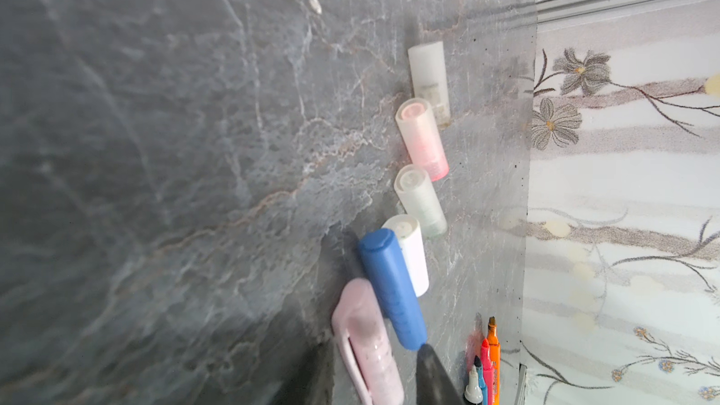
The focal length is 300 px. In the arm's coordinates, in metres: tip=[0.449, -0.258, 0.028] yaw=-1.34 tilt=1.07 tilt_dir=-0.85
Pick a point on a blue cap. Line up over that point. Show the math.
Blue cap: at (389, 285)
Where the gripper would land: (354, 349)
Gap right in the image ≈ 0.013 m
Gap up in the image ≈ 0.016 m
Image right, in the arm's axes = (cos(yaw), sin(yaw)) = (cos(-1.34), sin(-1.34)) = (0.229, -0.973)
Image up, in the arm's axes = (-sin(yaw), cos(yaw)) = (0.973, 0.229)
Move = gap right × image right + gap up × image up = 0.013 × (0.229, -0.973) + 0.016 × (0.973, 0.229) = (0.019, -0.009) m
Goal = tip + move = (0.449, -0.258) + (0.019, -0.009) = (0.468, -0.267) m
Distance to move = √(0.019² + (-0.009)²) = 0.021 m
Lined up before moving (within 0.02 m)? 0.021 ≥ 0.02, so no
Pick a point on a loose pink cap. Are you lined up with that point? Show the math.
Loose pink cap: at (368, 351)
Where the gripper would land: (354, 349)
Gap right in the image ≈ 0.005 m
Gap up in the image ≈ -0.003 m
Image right, in the arm's axes = (cos(yaw), sin(yaw)) = (cos(-1.34), sin(-1.34)) = (0.229, -0.973)
Image up, in the arm's axes = (-sin(yaw), cos(yaw)) = (0.973, 0.229)
Move = gap right × image right + gap up × image up = 0.005 × (0.229, -0.973) + (-0.003) × (0.973, 0.229) = (-0.002, -0.006) m
Goal = tip + move = (0.449, -0.258) + (-0.002, -0.006) = (0.447, -0.264) m
Distance to move = √((-0.002)² + (-0.006)²) = 0.006 m
Lined up (within 0.02 m)? 0.006 < 0.02, so yes
